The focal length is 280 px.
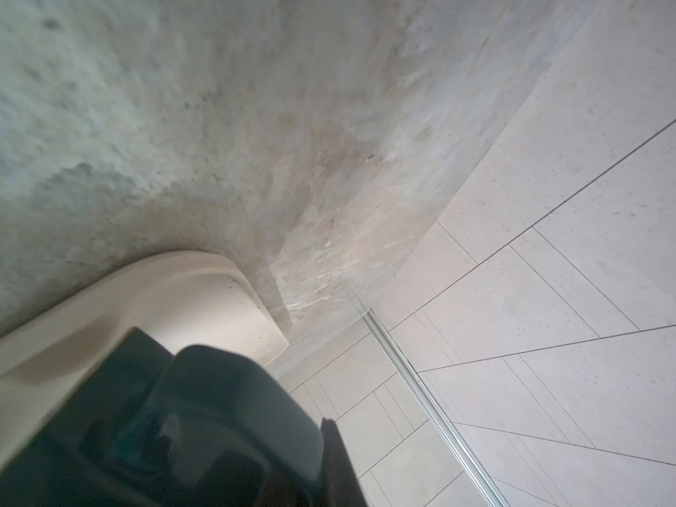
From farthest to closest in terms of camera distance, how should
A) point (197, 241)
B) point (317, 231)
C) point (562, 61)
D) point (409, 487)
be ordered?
point (409, 487), point (562, 61), point (317, 231), point (197, 241)

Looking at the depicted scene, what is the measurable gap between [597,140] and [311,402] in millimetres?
736

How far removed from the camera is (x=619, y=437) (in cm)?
35.4

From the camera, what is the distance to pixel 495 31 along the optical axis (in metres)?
0.129

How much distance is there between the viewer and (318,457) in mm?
72

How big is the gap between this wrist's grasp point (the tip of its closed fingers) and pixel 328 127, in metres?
0.099

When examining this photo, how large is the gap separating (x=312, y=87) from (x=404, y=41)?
3.6cm

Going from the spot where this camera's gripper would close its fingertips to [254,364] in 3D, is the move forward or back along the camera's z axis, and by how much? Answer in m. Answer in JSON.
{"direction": "back", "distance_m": 0.021}

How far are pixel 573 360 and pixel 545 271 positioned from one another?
115 mm

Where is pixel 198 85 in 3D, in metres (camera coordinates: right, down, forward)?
(-0.032, -0.036, 0.063)

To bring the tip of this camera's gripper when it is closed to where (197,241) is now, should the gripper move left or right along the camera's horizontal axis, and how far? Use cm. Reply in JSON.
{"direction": "left", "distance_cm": 4.3}

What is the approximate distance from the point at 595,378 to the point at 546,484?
0.318 metres

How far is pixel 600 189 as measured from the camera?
0.256 meters

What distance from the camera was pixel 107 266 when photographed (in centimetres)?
8.3

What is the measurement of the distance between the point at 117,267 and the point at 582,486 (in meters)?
0.648

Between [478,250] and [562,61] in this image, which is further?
[478,250]

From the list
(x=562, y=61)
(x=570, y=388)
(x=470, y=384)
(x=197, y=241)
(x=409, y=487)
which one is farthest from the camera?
(x=409, y=487)

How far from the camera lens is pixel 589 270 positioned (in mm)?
294

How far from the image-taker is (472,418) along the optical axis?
640 mm

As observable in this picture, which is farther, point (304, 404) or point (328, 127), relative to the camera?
point (304, 404)

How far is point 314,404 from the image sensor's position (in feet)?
2.455

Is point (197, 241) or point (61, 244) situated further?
point (197, 241)

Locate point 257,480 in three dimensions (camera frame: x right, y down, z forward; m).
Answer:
(-0.017, 0.045, 0.056)

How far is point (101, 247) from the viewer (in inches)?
3.01

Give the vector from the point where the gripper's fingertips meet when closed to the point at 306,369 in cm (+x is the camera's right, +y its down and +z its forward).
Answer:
(-8.1, 25.2, 68.9)

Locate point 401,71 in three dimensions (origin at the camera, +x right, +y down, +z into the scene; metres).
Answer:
(0.022, -0.061, 0.108)

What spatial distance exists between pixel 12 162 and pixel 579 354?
46.4 cm
